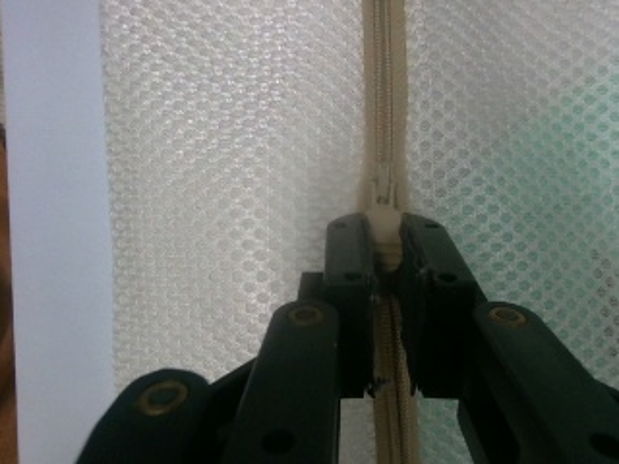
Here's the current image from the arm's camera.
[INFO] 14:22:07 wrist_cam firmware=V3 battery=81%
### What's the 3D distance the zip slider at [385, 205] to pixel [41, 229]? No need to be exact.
Approx. 11 centimetres

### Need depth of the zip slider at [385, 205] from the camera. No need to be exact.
Approx. 10 centimetres

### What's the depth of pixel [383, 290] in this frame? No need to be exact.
Approx. 10 centimetres

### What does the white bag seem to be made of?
Mesh fabric

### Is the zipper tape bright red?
No, it's beige or tan

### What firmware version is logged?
The logged firmware version is V3.

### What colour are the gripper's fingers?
Black

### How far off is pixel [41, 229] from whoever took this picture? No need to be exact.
Approx. 14 centimetres

